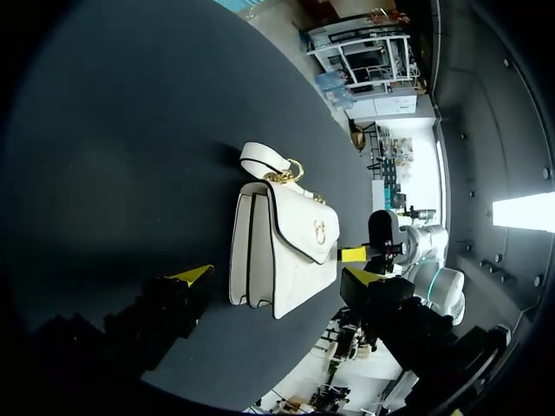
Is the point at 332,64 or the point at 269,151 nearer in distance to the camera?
the point at 269,151

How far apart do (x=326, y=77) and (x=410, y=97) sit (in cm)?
228.6

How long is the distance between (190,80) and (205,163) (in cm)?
9.3

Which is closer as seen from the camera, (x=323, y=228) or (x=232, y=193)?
(x=232, y=193)

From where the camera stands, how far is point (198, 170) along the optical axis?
158 mm

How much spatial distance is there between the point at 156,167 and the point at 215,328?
6.90 inches

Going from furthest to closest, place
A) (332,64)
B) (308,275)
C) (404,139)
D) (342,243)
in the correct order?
(404,139)
(332,64)
(342,243)
(308,275)

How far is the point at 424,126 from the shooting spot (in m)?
3.732

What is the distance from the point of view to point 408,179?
4.297 meters

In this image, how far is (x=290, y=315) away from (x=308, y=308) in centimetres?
7.8

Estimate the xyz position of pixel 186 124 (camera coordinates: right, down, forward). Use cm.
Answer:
(-8.5, -7.6, 14.3)

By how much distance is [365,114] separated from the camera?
406.7cm

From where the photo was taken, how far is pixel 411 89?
2.792 metres

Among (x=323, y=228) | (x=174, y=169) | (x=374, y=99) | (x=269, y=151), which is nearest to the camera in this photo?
(x=174, y=169)

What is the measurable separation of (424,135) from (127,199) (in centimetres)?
628.4

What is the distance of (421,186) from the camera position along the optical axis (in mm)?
4098

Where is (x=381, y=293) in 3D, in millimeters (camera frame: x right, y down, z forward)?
(50, 42, 71)

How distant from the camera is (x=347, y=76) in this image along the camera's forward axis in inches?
106.23

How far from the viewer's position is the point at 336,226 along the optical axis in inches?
12.10

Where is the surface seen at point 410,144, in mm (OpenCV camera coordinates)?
(3966, -1850, 4178)

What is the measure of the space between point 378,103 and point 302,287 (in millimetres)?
4795

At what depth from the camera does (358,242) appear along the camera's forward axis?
0.833 metres

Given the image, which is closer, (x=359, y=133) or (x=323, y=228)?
(x=323, y=228)
